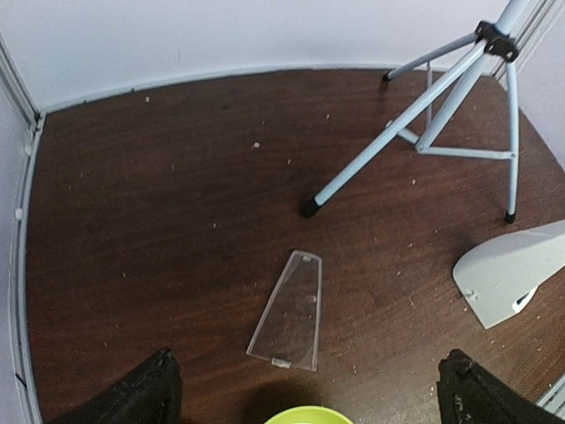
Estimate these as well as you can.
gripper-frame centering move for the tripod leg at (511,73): Right by 25 cm, up by 11 cm.
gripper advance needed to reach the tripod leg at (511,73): 29 cm.
